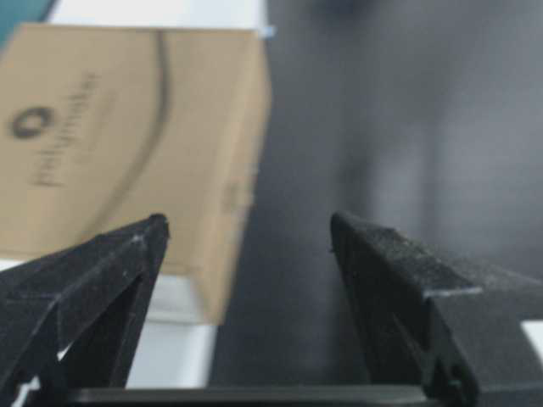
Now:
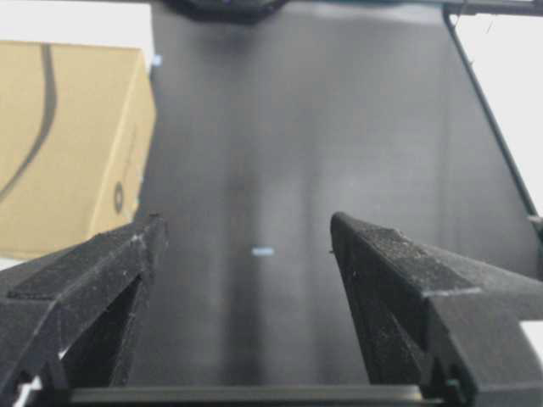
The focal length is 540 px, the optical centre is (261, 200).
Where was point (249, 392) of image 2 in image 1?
on the gripper
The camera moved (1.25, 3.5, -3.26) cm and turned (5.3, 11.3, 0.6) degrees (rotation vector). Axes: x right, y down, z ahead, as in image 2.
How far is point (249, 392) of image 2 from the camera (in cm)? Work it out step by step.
Same point in image 1: it moves with the camera, so can't triangulate
Depth: about 8.4 cm
